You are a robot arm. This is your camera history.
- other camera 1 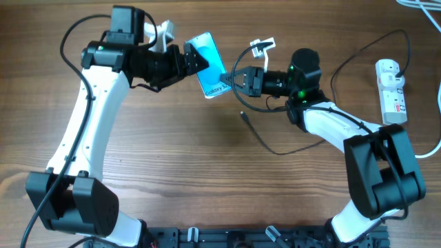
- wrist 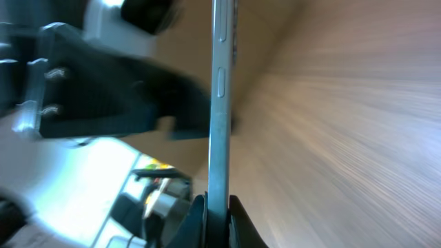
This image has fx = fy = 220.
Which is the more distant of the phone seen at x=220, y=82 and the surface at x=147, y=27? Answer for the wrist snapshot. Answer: the surface at x=147, y=27
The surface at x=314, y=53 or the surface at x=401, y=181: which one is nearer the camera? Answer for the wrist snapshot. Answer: the surface at x=401, y=181
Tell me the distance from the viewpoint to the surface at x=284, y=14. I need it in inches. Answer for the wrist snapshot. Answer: 31.2 inches
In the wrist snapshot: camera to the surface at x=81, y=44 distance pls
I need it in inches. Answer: 4.7 inches
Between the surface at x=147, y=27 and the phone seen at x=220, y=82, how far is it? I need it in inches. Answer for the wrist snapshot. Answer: 4.9 inches
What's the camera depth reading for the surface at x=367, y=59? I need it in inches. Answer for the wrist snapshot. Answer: 13.9 inches
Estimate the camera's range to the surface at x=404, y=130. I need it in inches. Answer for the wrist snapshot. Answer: 9.9 inches
